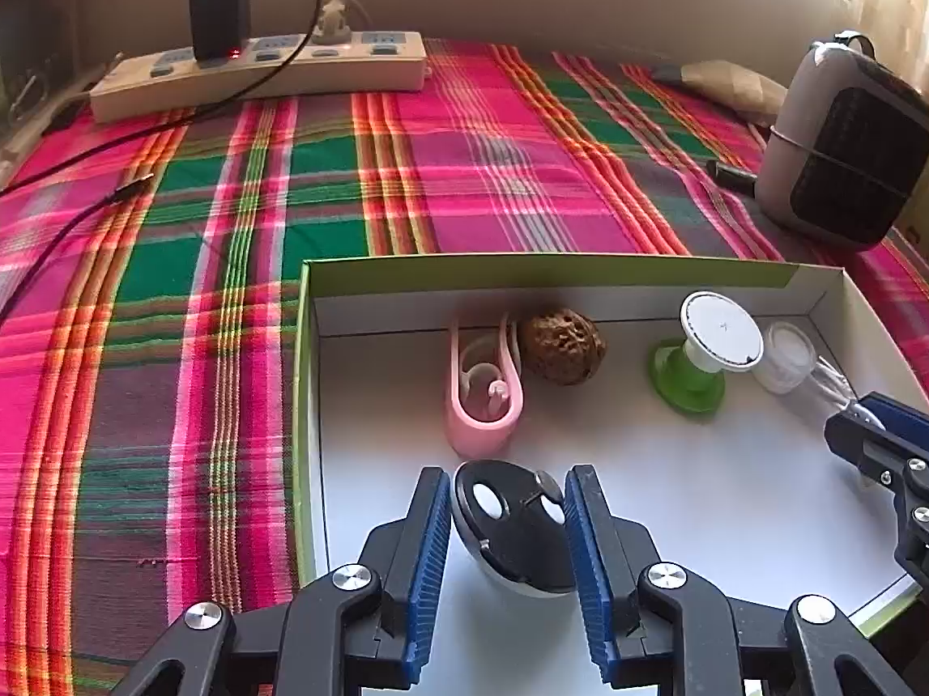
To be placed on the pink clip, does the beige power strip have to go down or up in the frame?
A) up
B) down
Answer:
B) down
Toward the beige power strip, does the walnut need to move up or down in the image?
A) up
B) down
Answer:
A) up
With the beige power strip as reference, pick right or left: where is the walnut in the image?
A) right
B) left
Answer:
A) right
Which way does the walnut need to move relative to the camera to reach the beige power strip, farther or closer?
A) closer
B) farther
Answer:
B) farther
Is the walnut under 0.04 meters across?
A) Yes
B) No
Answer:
A) Yes
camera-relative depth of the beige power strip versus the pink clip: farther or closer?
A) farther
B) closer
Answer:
A) farther
